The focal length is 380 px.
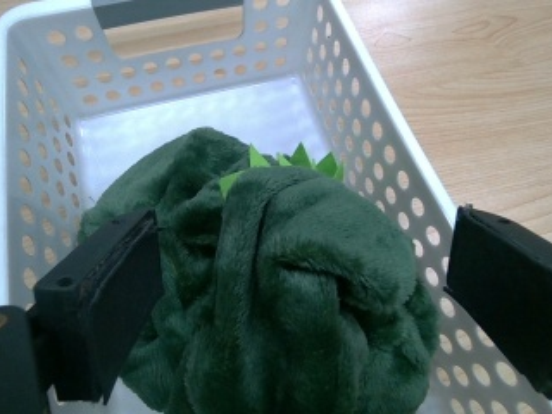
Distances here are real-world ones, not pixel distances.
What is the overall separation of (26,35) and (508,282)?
228 millimetres

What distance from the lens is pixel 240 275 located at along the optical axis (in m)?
0.119

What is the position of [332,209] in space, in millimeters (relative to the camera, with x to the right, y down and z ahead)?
(18, 1, 121)

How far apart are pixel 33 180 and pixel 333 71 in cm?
16.2

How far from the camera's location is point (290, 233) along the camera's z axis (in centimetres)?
10.9

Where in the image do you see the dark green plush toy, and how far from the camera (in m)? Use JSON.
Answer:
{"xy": [271, 285], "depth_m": 0.107}

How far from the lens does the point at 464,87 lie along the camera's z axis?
0.912 feet

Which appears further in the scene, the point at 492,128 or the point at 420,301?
the point at 492,128

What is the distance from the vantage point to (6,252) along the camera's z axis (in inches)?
5.15

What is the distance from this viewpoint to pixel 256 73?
0.254m

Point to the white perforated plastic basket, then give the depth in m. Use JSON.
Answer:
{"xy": [382, 130], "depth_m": 0.177}

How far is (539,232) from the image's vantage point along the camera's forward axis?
232 millimetres

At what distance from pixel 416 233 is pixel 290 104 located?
131mm

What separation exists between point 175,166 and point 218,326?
0.080 metres

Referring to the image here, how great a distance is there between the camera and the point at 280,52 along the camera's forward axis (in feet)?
0.804

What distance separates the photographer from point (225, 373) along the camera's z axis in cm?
11.4

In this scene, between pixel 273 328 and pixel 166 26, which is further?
pixel 166 26

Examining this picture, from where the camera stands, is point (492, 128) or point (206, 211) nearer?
point (206, 211)

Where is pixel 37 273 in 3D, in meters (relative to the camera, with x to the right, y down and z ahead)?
(-0.096, 0.027, 0.146)
